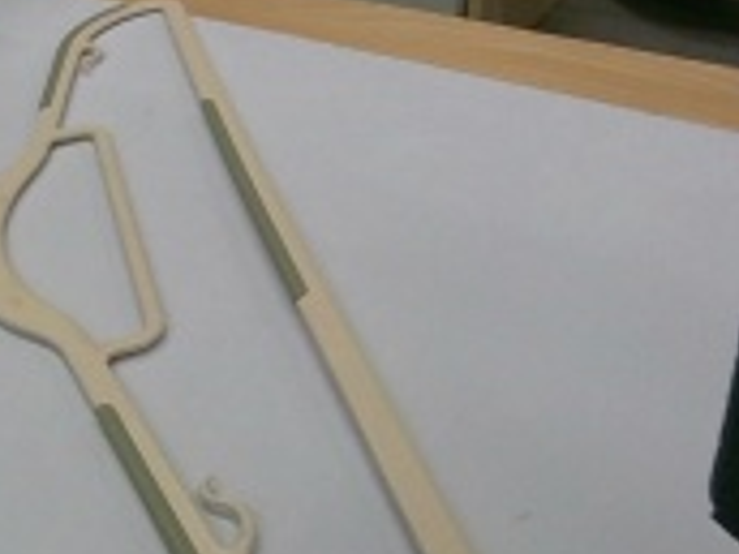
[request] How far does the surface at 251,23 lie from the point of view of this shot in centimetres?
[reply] approximately 54.7 cm
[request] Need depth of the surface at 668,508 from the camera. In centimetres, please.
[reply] approximately 26.2 cm
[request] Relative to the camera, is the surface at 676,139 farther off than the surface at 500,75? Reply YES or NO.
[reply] NO
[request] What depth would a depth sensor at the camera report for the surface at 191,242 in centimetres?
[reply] approximately 35.1 cm
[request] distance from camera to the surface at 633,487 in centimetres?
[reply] approximately 26.7 cm
